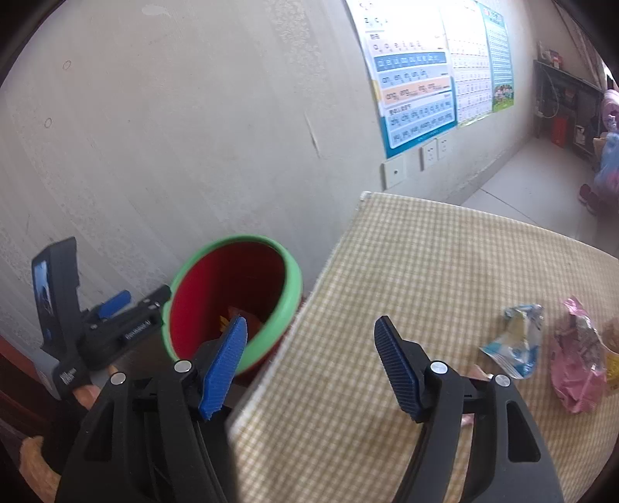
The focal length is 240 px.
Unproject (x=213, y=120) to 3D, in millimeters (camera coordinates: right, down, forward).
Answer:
(-171, -250, 345)

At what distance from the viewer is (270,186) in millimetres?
483

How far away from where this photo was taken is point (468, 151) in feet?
2.487

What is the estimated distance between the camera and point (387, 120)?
20.26 inches

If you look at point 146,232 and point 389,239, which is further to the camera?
point 146,232

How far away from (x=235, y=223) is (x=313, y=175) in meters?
0.205

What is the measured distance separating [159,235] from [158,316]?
319mm

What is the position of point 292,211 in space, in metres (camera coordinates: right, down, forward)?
(-0.040, -0.116, 0.545)

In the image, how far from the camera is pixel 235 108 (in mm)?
352

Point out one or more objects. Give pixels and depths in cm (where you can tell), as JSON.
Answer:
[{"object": "checked worktop", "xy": [387, 271], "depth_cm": 29.8}, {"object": "blue wrapper", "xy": [515, 344]}, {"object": "pink wrapper", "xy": [577, 368]}]

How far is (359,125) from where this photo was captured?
1.612 feet

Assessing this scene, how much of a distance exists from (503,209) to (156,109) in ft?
4.227

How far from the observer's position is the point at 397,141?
569 millimetres

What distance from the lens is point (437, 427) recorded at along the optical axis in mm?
45

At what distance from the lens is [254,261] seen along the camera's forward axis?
41.9 centimetres

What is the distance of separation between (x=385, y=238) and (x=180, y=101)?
0.411m

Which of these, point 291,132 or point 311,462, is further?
point 291,132

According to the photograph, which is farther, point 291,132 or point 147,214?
point 291,132
